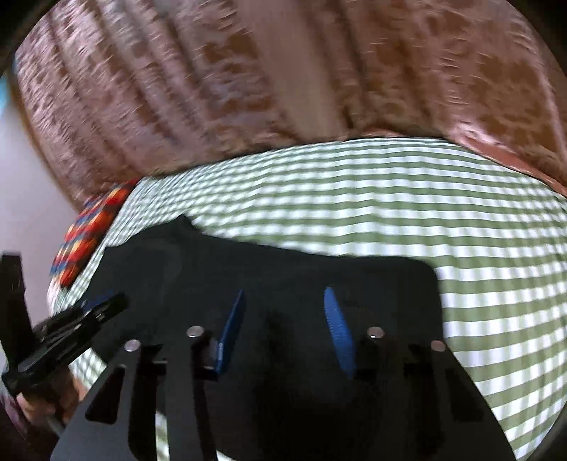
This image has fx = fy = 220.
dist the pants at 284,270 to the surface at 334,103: 323mm
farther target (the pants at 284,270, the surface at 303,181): the surface at 303,181
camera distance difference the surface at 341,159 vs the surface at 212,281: 131mm
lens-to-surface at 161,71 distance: 301mm
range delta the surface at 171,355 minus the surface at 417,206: -179mm
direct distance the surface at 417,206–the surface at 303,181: 178mm
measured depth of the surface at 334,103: 335mm
